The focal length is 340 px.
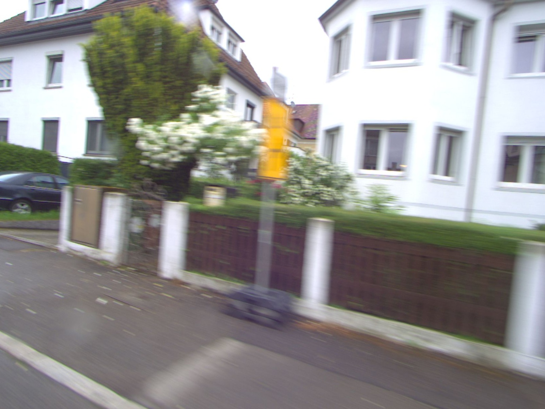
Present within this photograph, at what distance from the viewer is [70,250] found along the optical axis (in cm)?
642

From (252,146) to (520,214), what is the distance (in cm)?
831

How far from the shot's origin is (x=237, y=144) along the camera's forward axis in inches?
227

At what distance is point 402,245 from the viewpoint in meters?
3.77

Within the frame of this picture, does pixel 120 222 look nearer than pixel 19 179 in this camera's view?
Yes

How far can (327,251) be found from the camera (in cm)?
423

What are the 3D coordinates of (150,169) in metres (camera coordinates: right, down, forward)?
(-2.54, -0.70, 7.02)

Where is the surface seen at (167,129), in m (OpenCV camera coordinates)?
(-1.74, -1.21, 5.64)

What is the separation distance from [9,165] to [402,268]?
13.0 meters

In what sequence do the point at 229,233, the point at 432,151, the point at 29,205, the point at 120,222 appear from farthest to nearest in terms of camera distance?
the point at 29,205 → the point at 432,151 → the point at 120,222 → the point at 229,233

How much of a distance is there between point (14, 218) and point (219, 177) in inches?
247

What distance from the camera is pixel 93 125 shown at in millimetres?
14361

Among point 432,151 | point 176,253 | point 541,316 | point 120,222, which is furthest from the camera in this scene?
point 432,151

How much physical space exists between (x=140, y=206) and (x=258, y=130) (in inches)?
102

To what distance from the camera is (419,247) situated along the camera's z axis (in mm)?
3740

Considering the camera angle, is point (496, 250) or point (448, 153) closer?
point (496, 250)

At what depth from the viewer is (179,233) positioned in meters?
5.20

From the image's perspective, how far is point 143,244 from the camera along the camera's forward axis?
21.8ft

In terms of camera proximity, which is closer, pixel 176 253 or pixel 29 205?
pixel 176 253

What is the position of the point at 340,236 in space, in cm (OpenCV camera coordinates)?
(83, 38, 413)

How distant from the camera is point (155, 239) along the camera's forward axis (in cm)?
658

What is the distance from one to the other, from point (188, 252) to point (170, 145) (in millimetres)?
1808

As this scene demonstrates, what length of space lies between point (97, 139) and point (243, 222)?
12.1 meters
